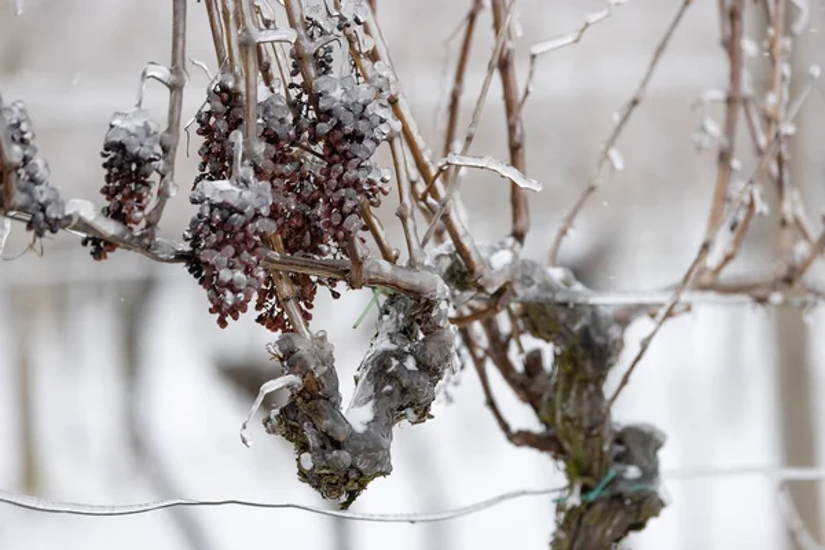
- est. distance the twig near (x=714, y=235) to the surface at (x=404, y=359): 48.3 centimeters
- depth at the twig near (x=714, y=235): 133.4 centimeters
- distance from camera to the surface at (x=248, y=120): 80.8 centimeters
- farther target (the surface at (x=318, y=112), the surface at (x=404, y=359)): The surface at (x=404, y=359)
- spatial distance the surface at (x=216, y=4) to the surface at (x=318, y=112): 9.4 centimeters
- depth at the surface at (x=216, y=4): 85.6 centimeters
